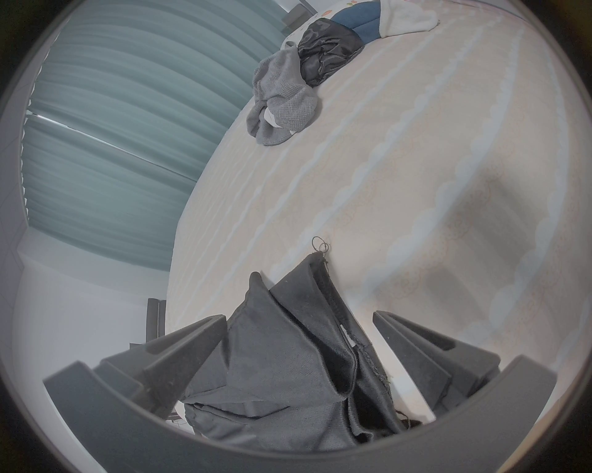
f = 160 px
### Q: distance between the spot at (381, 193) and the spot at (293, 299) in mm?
123 millimetres

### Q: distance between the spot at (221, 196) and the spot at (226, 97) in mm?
1228 millimetres

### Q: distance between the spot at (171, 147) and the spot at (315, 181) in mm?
1644 millimetres

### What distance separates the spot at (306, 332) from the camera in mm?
126 millimetres

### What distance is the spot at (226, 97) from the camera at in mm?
999 millimetres

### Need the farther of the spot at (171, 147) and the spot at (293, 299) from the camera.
The spot at (171, 147)

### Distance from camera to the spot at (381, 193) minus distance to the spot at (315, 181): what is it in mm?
-58 millimetres

